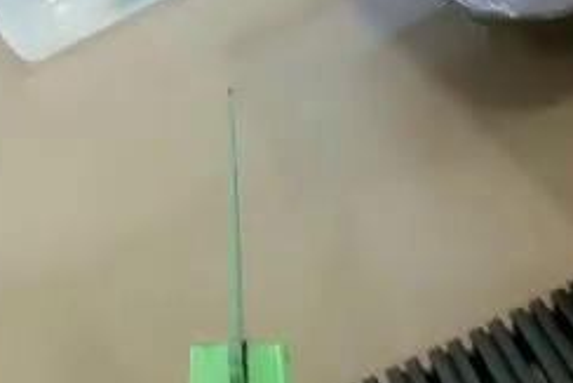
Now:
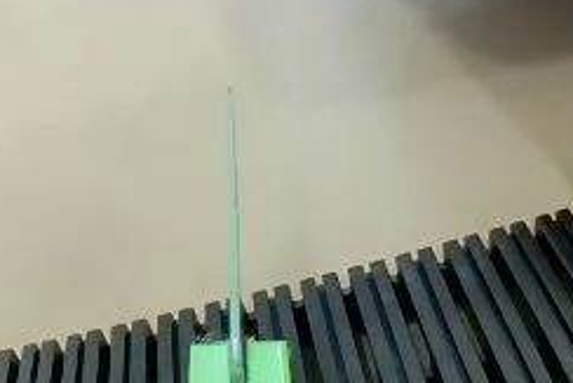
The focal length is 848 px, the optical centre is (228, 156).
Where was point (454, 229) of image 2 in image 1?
[478, 313]
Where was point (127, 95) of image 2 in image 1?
[155, 201]
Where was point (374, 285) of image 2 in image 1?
out of view
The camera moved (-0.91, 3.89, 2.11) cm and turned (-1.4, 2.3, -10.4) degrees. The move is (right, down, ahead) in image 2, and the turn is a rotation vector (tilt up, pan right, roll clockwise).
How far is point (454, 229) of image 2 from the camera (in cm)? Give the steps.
Match in image 1: (478, 313)
Lens distortion: too large to triangulate
Estimated depth ≈ 29.9 cm
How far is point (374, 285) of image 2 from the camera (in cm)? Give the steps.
Match in image 1: out of view, so can't triangulate
Estimated depth ≈ 25.9 cm
